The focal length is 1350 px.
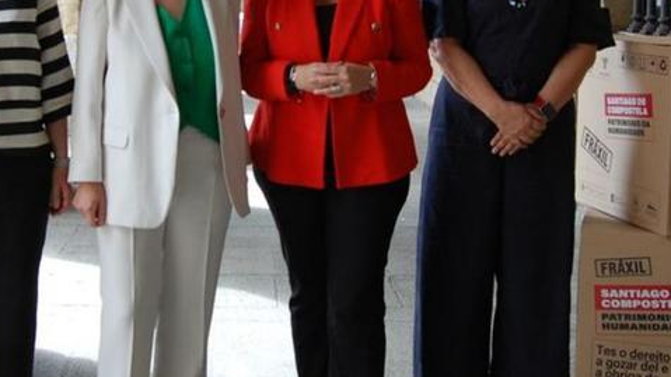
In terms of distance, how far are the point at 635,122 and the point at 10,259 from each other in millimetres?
1789

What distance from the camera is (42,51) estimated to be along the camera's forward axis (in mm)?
3462

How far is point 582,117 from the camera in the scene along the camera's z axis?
167 inches

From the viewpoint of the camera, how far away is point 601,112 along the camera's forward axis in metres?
4.06

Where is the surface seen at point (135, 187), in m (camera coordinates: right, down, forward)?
(-0.51, 0.00, 3.38)

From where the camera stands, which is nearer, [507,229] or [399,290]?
[507,229]

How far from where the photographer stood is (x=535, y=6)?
3.74 m

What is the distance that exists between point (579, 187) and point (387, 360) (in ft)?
3.73

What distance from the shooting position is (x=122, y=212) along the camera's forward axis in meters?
3.39

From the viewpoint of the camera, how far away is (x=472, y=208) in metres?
3.88

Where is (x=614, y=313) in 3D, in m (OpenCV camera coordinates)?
(0.79, 0.35, 3.88)

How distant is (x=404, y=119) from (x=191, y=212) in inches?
24.5

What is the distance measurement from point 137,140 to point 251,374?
1600 mm

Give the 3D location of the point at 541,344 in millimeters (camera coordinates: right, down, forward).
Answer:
(594, 449, 3957)

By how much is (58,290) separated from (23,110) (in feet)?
8.73

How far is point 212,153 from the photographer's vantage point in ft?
11.4

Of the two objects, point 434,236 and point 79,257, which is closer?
point 434,236

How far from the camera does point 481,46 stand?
379 cm

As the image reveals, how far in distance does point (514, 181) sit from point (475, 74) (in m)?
0.33

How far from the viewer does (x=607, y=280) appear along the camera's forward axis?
387cm

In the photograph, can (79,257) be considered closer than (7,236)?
No
